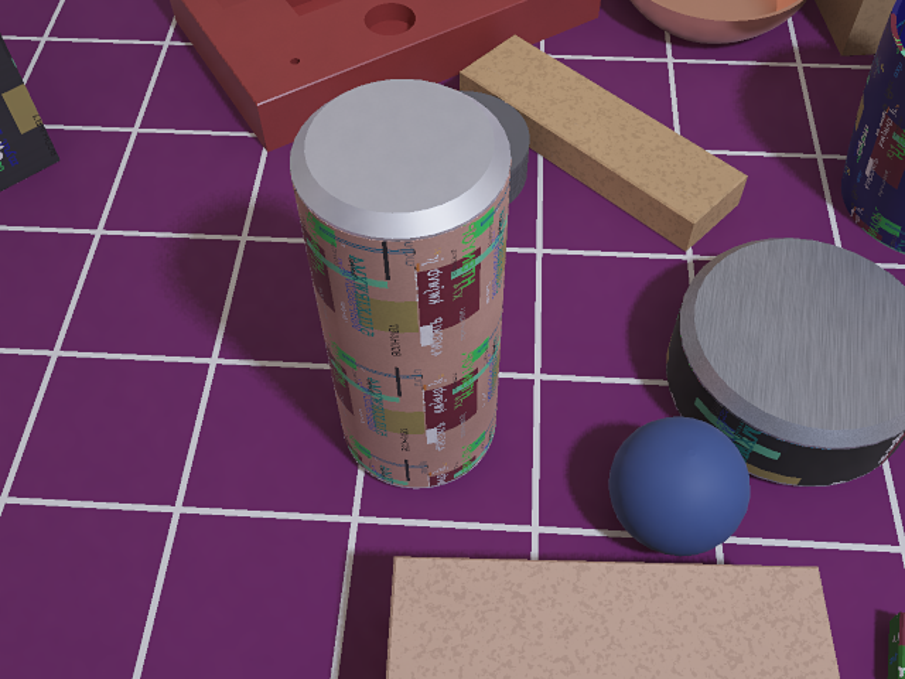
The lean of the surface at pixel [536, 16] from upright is 0 degrees.
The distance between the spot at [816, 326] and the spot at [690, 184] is 8.7 cm.
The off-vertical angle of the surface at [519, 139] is 90 degrees.
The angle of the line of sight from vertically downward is 35 degrees.
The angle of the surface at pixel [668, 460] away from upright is 69 degrees.
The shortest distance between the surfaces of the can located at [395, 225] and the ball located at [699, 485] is 4.1 cm.
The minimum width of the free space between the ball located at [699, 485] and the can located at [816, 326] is 0.6 cm.
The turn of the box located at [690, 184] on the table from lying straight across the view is 45 degrees.
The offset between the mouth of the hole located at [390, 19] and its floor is 0.9 cm.
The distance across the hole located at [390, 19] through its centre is 2.3 cm.
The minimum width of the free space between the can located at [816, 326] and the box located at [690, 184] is 2.5 cm.
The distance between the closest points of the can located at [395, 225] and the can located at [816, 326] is 6.2 cm.
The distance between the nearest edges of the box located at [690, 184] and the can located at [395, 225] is 10.2 cm.
